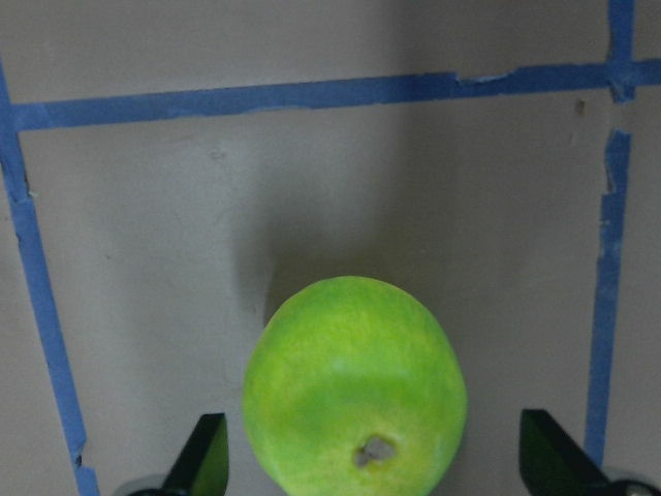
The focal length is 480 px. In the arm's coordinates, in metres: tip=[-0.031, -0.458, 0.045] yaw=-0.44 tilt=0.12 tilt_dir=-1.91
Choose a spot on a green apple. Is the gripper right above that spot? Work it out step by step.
Green apple: pixel (354, 390)
Where the gripper would land: (370, 421)
Offset right in the image ≈ -0.006 m
Offset up in the image ≈ 0.019 m
Image right, in the arm's axes = (cos(yaw), sin(yaw)) = (cos(-0.44), sin(-0.44)) = (0.905, -0.426)
Image up, in the arm's axes = (-sin(yaw), cos(yaw)) = (0.426, 0.905)
Move = offset right · image right + offset up · image up = -0.006 · (0.905, -0.426) + 0.019 · (0.426, 0.905) = (0.003, 0.020) m
Goal = tip + move = (-0.031, -0.458) + (0.003, 0.020) = (-0.028, -0.438) m
Length of the move = √(0.003² + 0.020²) = 0.02022 m
Lined up (within 0.02 m)? 0.02022 ≥ 0.02, so no
